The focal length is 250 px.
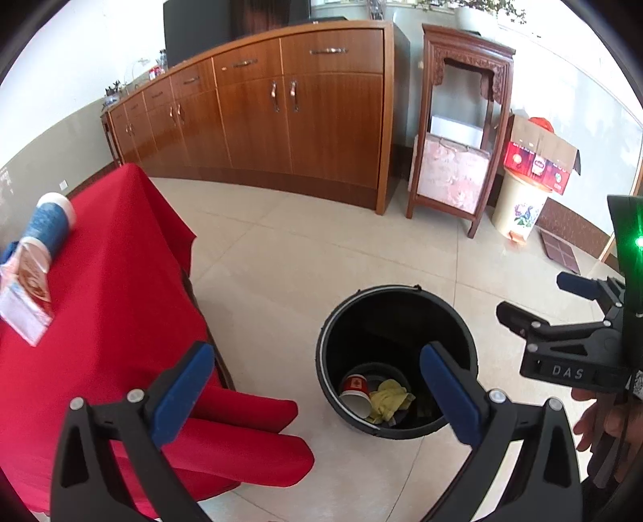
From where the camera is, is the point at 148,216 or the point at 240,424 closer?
the point at 240,424

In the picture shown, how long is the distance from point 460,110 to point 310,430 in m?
1.336

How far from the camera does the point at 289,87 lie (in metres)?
0.732

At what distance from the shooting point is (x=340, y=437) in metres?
0.428

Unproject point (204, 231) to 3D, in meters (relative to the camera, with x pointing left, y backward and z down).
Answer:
(0.470, -0.958, -0.181)

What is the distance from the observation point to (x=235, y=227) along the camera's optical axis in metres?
0.961

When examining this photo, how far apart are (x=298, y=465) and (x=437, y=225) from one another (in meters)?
0.953

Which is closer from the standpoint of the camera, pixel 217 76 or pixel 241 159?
pixel 217 76

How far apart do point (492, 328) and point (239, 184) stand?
1.311 meters

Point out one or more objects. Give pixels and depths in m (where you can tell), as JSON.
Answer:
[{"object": "red paper cup", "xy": [355, 391], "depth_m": 0.418}, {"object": "yellow cloth", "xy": [390, 403], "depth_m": 0.416}, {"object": "red-draped table", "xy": [101, 281]}, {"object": "tiled floor", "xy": [301, 257], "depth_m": 0.814}, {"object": "black bin", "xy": [396, 361], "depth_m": 0.509}]

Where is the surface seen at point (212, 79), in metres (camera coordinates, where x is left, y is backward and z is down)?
(0.475, -0.797, -0.908)

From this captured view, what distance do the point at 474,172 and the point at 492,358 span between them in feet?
2.062

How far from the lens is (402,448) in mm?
395

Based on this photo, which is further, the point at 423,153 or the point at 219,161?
the point at 219,161

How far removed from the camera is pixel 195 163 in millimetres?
1247

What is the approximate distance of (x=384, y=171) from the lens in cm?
82.5

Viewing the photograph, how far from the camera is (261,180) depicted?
113.7 cm

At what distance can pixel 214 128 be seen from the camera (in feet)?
3.305
